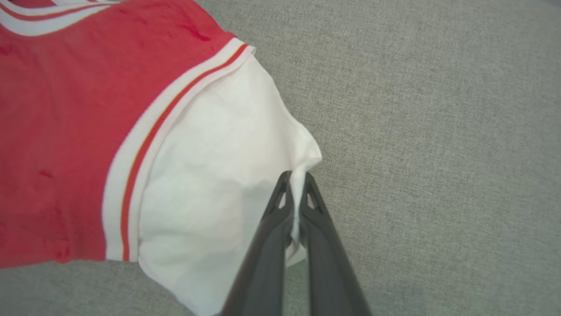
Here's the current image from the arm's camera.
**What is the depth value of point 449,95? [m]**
0.160m

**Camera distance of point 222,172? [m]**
0.130m

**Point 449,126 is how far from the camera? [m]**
0.155m

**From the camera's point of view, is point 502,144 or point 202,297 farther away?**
point 502,144

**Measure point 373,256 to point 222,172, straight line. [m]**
0.103m

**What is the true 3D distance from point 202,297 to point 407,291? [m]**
0.119m

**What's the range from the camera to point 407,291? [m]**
0.138m

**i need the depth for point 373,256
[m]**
0.141m

